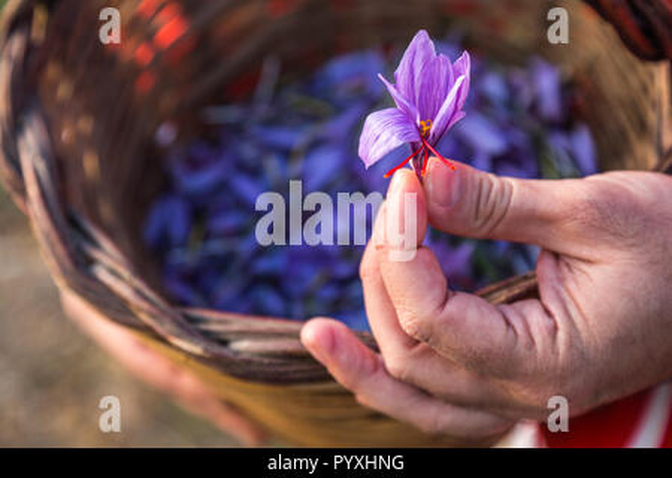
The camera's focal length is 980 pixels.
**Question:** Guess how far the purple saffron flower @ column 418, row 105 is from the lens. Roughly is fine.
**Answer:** 14 inches.

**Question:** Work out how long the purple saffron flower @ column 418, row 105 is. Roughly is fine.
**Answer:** 2 inches.

